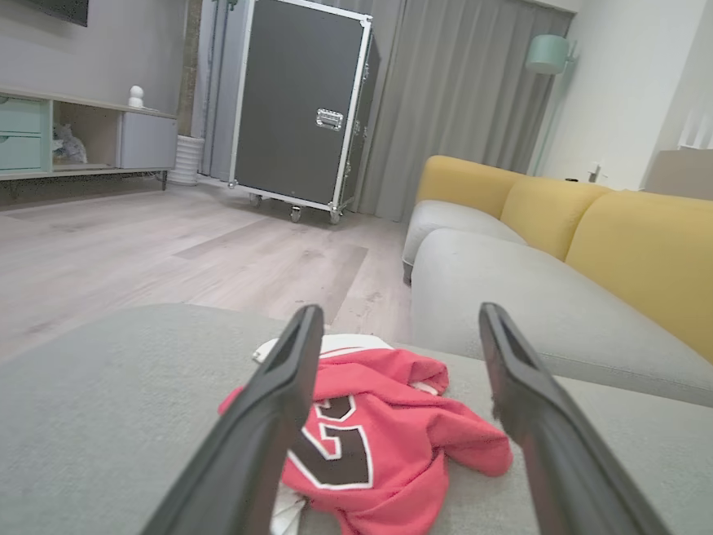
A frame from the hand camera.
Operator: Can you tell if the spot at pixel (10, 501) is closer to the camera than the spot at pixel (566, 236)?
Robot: Yes
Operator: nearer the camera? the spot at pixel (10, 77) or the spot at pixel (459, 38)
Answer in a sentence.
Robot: The spot at pixel (10, 77) is closest.
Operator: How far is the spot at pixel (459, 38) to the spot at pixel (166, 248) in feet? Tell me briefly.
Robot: Roughly 9.7 feet.
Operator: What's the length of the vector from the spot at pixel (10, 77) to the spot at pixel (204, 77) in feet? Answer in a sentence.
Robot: That's roughly 5.8 feet.
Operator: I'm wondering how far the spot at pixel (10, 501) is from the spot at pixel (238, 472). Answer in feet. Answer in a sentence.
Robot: The distance is about 0.8 feet.
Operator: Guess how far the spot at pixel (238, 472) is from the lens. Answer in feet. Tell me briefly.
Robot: About 0.2 feet.
